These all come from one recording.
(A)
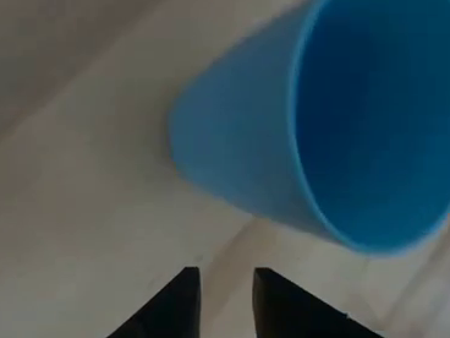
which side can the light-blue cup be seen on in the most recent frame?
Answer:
Right
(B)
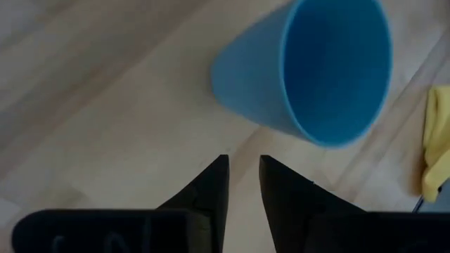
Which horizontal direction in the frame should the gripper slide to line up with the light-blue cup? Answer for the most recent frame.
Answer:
Right
